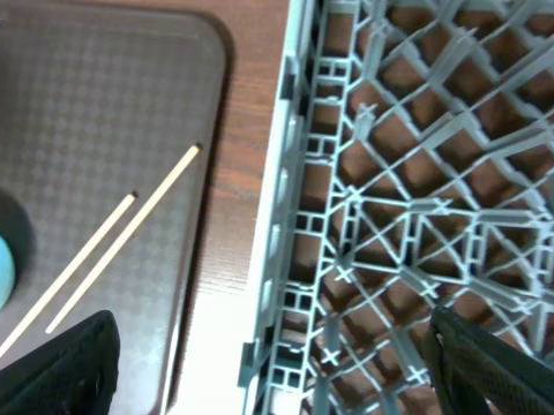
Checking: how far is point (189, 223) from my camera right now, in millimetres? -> 350 millimetres
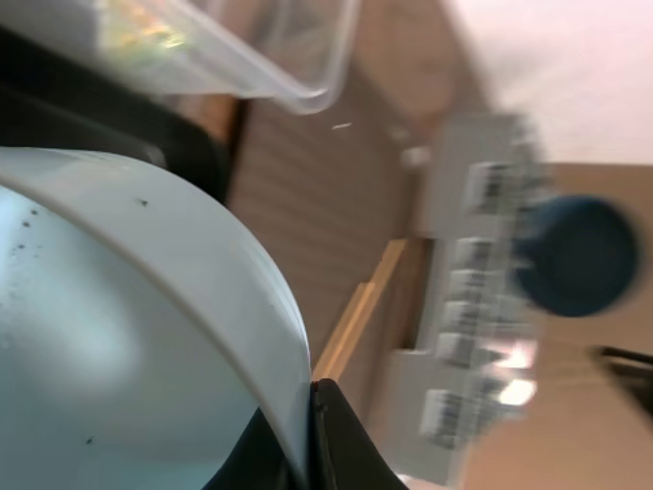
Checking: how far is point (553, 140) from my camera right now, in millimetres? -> 932 millimetres
